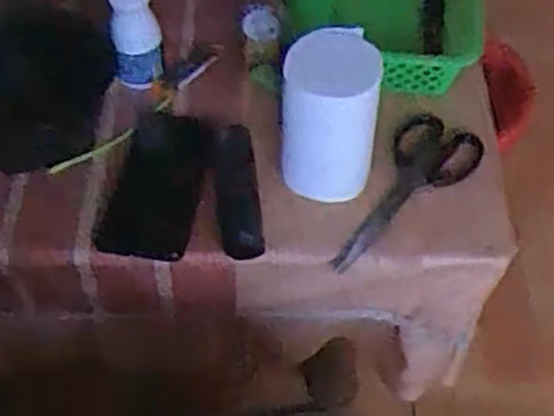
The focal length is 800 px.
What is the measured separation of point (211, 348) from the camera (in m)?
0.771

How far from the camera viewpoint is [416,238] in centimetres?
69.2

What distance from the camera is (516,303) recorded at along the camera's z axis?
3.610 ft

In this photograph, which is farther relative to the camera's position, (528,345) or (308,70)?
(528,345)

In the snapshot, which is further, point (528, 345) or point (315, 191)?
point (528, 345)

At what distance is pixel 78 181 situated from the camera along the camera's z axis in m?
0.722

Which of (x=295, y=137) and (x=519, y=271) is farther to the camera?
(x=519, y=271)

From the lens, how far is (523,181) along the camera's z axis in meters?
1.326

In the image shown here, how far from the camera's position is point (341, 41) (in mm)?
653

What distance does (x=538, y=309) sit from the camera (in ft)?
3.661

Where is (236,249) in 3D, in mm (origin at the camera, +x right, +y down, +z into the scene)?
(-34, 35, 672)

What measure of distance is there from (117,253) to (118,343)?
0.416 feet

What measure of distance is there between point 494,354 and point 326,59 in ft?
2.005

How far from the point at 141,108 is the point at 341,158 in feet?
0.757

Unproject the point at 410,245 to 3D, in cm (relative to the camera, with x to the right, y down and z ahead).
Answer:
(11.5, 3.2, 68.9)

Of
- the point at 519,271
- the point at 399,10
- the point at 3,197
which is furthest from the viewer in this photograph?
the point at 519,271

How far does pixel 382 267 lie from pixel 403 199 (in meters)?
0.067

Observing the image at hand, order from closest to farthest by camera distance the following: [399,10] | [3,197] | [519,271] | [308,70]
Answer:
[308,70] < [3,197] < [399,10] < [519,271]

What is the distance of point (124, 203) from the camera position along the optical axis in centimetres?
72.7

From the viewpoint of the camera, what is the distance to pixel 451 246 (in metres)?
0.685

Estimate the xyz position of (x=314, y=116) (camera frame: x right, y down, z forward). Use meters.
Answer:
(0.030, -0.074, 0.646)

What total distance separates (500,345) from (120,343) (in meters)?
0.566

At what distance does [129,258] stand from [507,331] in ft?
2.035
